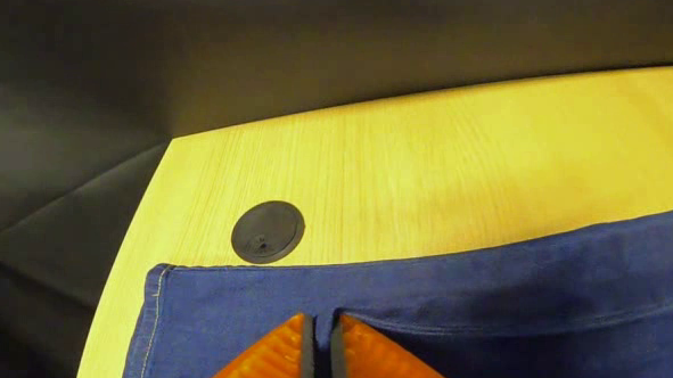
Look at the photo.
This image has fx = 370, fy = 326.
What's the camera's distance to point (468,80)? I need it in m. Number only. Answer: 0.311
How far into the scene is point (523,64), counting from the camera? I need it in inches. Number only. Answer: 11.2
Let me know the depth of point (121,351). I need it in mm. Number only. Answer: 241
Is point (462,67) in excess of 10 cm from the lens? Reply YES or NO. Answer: YES
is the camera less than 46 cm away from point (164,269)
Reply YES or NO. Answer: YES
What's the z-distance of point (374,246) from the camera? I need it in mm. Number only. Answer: 256
